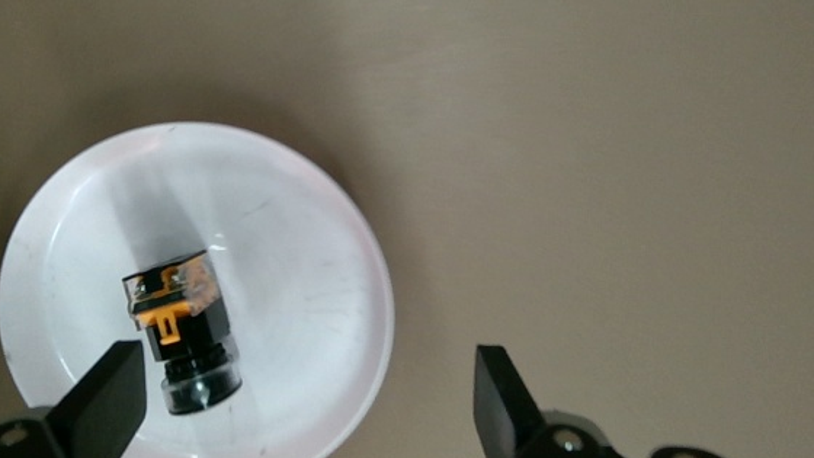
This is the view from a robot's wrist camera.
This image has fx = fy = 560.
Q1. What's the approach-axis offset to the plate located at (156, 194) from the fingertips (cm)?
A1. 11.4 cm.

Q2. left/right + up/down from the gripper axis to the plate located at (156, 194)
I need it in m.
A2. 0.084 m left, 0.027 m up.

